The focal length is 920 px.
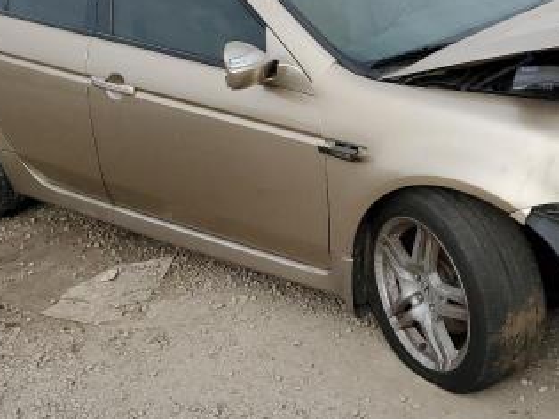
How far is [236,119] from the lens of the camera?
3327mm

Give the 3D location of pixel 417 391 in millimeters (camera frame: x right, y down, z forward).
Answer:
(464, 606, 3110)

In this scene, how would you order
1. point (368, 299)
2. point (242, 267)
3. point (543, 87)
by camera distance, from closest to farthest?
point (543, 87), point (368, 299), point (242, 267)

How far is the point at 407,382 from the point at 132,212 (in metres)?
1.46

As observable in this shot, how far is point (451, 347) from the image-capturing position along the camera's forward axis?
3.02 meters

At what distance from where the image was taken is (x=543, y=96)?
2758 mm

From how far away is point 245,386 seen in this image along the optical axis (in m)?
3.30

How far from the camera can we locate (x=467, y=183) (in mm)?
2723

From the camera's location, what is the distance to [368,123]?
297cm

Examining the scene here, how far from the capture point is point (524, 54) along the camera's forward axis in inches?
107

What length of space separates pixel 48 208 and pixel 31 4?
3.98 ft

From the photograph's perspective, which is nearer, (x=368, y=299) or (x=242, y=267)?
(x=368, y=299)

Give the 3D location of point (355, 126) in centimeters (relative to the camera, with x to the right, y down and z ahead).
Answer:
(25, -27, 300)

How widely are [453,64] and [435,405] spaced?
111 cm

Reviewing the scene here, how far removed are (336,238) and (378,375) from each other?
50 cm

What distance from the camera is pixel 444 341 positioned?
3.04m

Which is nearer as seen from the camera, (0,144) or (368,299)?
(368,299)

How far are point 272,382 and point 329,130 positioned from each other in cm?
91

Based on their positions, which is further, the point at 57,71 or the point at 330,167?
the point at 57,71

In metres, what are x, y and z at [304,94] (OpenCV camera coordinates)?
(0.08, -0.39, 3.13)

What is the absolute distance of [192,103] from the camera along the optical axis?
136 inches

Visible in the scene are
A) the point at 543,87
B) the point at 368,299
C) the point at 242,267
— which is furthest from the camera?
the point at 242,267

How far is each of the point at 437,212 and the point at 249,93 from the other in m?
0.86
